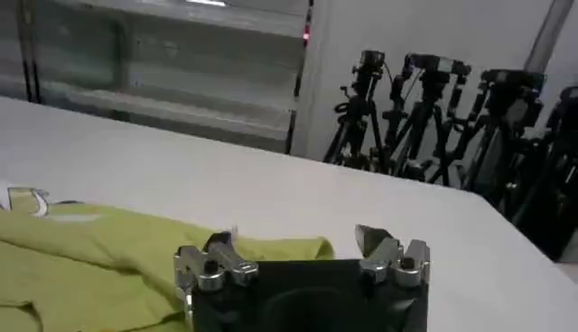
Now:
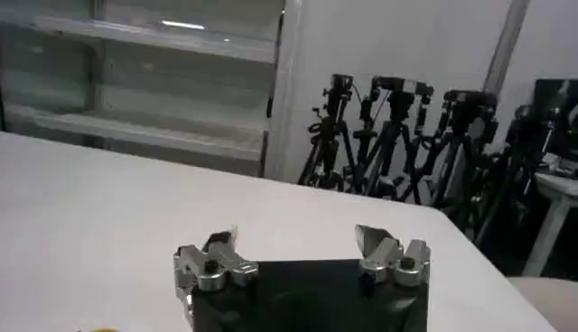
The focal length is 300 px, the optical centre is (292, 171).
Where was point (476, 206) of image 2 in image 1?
[511, 192]
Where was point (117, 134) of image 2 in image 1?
[145, 111]
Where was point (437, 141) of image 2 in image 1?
[471, 124]
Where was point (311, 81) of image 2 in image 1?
[339, 60]
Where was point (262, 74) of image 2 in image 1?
[291, 50]
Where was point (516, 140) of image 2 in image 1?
[559, 124]
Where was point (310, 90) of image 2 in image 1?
[338, 69]
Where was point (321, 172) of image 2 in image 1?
[347, 153]
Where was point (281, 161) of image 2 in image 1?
[307, 140]
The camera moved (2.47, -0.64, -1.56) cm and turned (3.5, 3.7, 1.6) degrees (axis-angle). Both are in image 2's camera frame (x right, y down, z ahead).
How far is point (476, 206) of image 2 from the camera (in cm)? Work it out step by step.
In image 1: (511, 192)
Lens distortion: small
Corrected for the turn = (511, 192) rotated by (-3.5, -3.7, -1.6) degrees = (484, 204)
Parallax in x = 484 - 476 = 8 px, too small to triangulate
Depth: about 110.2 cm
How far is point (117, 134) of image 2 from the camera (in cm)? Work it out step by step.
In image 1: (145, 111)
Lens distortion: small
Corrected for the turn = (145, 111) rotated by (-3.5, -3.7, -1.6) degrees = (120, 133)
Parallax in x = 120 - 117 = 3 px, too small to triangulate
Depth: about 114.2 cm
